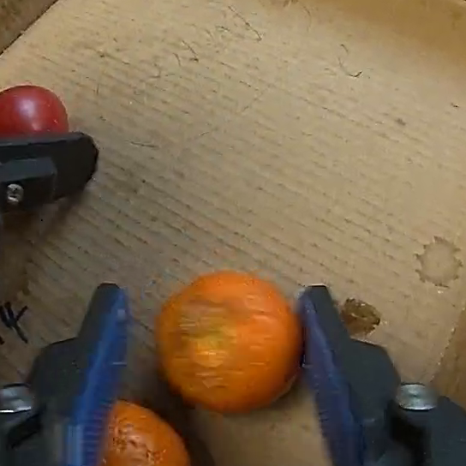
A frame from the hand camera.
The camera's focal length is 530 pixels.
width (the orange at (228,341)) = 1.2in.
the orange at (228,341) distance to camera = 4.0in.
